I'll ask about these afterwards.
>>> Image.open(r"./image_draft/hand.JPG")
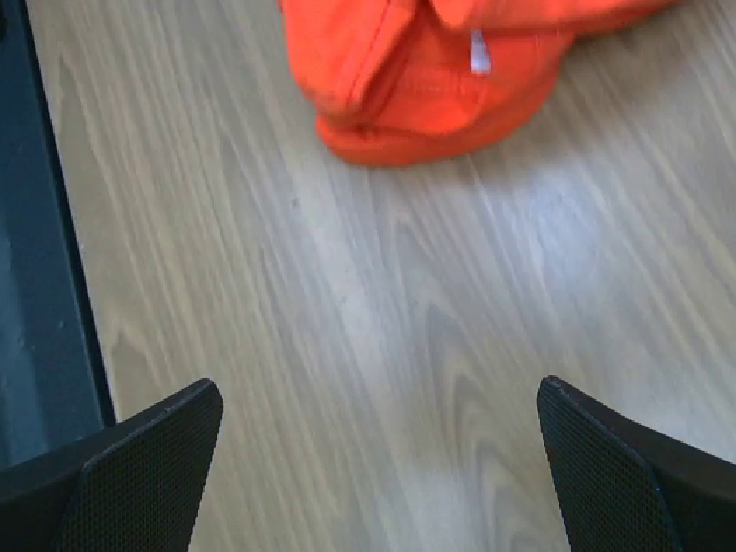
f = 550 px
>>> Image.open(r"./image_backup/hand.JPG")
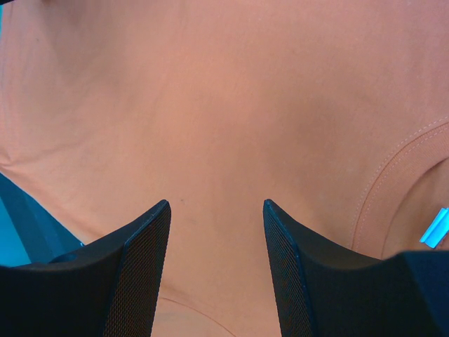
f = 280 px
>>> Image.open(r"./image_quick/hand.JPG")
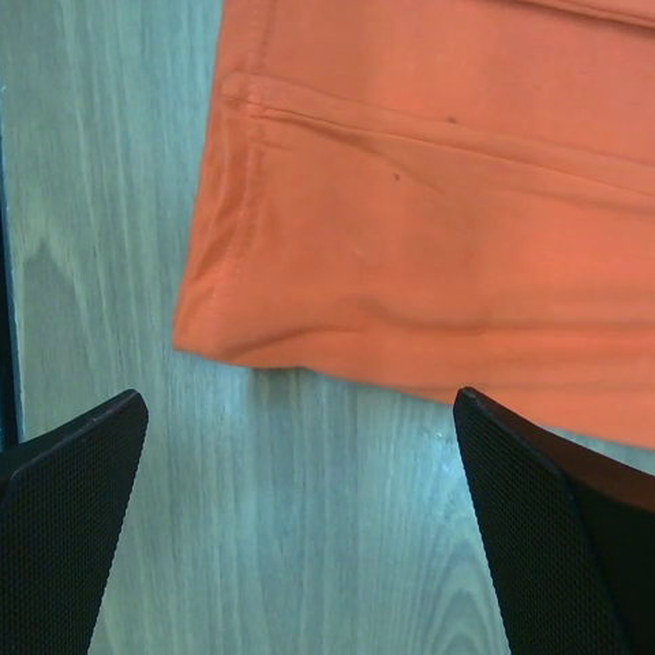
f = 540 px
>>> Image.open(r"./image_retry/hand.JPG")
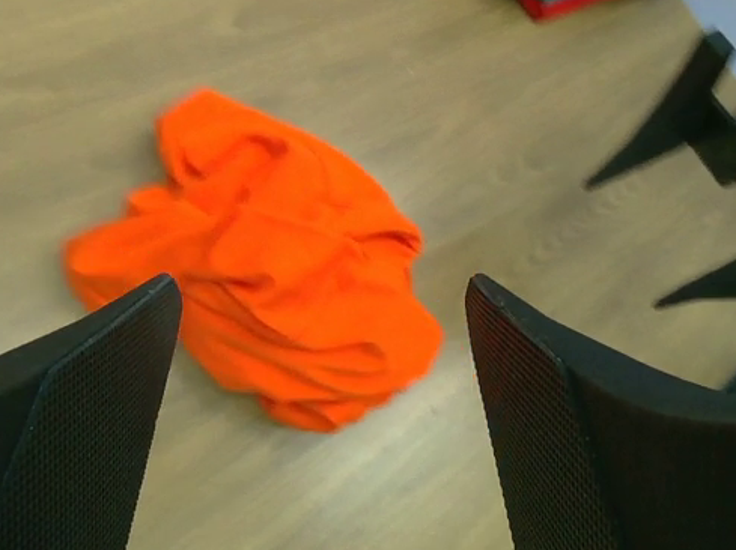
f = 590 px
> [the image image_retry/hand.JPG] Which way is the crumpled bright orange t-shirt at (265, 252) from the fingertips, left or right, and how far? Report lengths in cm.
3.4 cm to the left.
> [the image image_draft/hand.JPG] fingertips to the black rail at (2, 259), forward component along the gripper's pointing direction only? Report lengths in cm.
16.7 cm.
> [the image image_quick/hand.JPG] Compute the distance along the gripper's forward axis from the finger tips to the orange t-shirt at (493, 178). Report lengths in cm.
8.2 cm.
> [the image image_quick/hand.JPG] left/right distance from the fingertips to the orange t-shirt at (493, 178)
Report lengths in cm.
6.9 cm to the right.
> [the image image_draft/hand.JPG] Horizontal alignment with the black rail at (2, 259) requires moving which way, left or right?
Left.
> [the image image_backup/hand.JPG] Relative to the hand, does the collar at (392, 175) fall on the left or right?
Right.
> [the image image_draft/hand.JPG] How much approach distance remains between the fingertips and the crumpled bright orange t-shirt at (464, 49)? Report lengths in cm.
13.9 cm.
